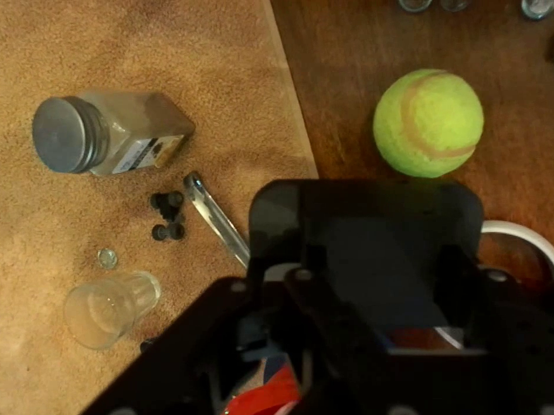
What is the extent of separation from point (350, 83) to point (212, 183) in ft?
0.42

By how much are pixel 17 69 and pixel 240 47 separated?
0.664 ft

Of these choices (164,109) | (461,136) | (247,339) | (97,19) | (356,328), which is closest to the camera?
(356,328)

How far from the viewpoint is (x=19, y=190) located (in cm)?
40.0

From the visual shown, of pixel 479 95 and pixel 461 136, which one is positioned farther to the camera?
pixel 479 95

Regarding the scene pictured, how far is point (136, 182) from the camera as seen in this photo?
361mm

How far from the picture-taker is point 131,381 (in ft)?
0.28

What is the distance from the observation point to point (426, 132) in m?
0.24

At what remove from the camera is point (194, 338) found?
3.81 inches

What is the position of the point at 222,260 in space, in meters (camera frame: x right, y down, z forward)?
(-0.044, 0.043, 0.352)

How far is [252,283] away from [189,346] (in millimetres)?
30

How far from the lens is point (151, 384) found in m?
0.08

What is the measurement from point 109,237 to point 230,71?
0.18 metres

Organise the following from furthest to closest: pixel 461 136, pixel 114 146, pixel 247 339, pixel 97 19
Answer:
pixel 97 19
pixel 114 146
pixel 461 136
pixel 247 339

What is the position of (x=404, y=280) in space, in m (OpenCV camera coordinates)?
(0.046, 0.026, 0.151)

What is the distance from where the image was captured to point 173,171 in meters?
0.35

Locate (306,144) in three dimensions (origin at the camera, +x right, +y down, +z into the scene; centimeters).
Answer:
(2.2, -4.6, 31.4)

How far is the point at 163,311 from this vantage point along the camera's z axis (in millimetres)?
381

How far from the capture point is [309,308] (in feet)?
0.34

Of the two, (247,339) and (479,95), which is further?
(479,95)

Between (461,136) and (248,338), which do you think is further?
(461,136)

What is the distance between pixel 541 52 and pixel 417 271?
0.655 ft

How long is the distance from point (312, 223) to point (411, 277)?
4.0 centimetres
